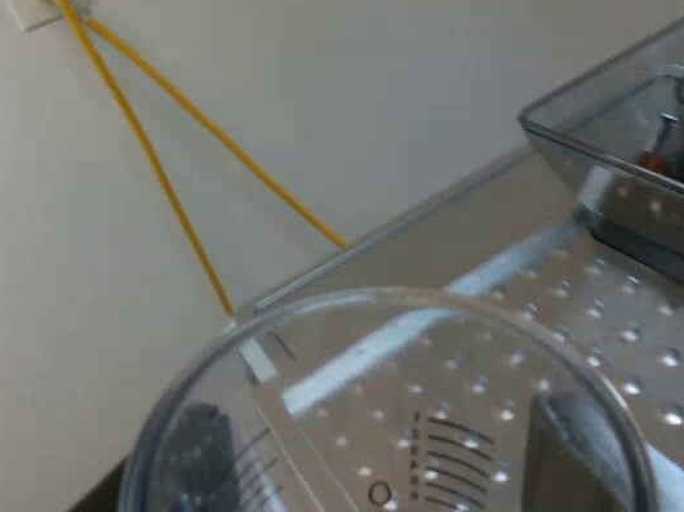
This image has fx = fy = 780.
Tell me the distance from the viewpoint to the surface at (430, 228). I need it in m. Around 0.370 m
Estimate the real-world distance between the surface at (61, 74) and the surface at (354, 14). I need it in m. Around 0.357 m
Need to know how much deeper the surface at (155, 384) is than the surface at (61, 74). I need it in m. Around 0.171 m
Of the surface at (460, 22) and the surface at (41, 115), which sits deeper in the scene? The surface at (460, 22)
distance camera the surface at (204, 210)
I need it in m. Around 1.010 m
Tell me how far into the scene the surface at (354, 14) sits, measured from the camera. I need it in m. Around 0.993 m
